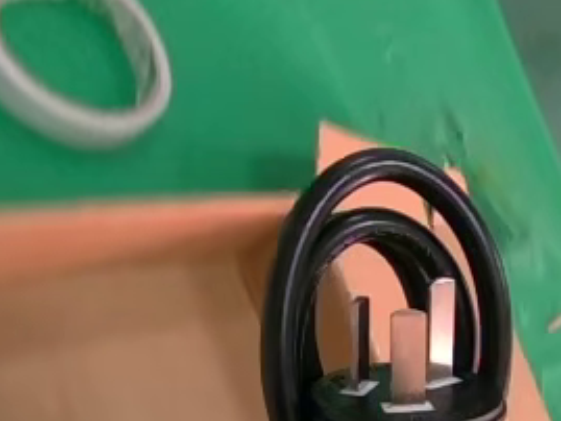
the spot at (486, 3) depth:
75.3 centimeters
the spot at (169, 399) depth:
34.1 centimeters
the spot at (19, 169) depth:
34.6 centimeters
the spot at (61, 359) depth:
31.7 centimeters
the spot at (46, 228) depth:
28.3 centimeters
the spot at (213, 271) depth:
39.0 centimeters
